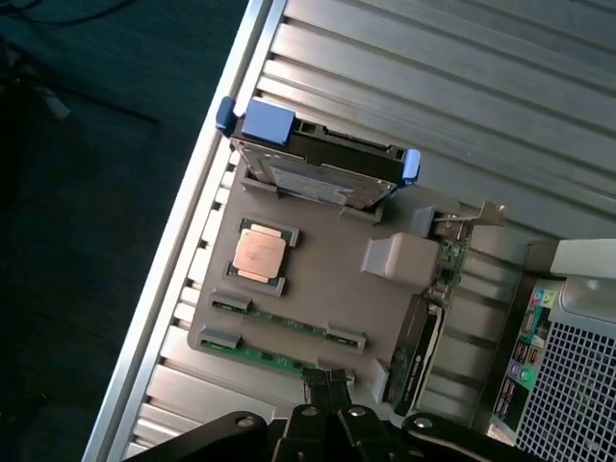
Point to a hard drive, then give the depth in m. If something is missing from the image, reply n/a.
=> <318, 164>, 0.217 m
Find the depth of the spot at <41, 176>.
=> 1.241 m.
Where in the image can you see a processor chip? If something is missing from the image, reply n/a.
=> <259, 255>
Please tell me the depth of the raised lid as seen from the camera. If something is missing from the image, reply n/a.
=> n/a
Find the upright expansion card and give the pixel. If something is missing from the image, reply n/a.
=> <423, 338>
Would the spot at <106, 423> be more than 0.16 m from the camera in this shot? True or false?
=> True.
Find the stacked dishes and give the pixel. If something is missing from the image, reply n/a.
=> n/a
